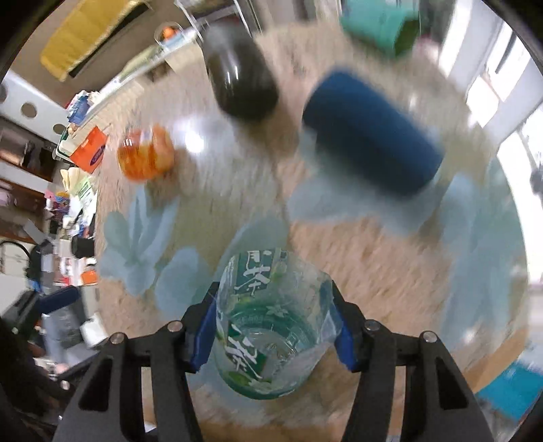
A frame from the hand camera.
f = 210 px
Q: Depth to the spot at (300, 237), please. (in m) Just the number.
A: 0.183
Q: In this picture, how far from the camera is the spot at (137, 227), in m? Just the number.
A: 0.231
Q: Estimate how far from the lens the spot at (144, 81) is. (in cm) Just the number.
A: 112.4
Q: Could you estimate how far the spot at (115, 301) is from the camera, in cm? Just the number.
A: 22.5
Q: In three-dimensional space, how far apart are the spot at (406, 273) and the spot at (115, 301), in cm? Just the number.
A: 35.9
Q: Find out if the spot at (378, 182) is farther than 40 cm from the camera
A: no
